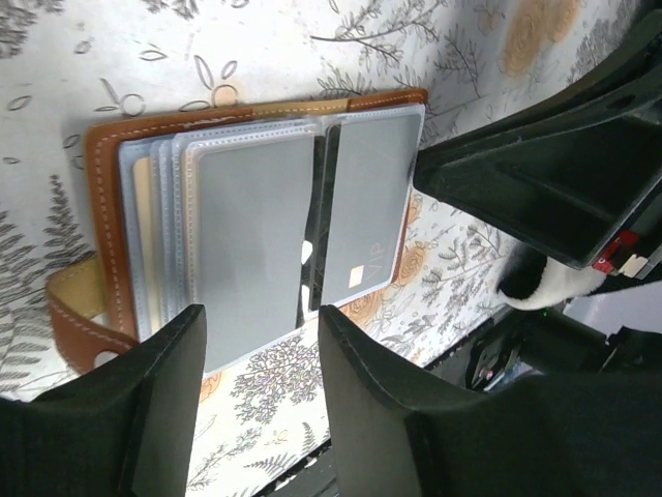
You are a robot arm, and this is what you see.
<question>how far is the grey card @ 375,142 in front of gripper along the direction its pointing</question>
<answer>7.7cm.</answer>
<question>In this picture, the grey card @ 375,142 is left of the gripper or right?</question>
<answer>Right.</answer>
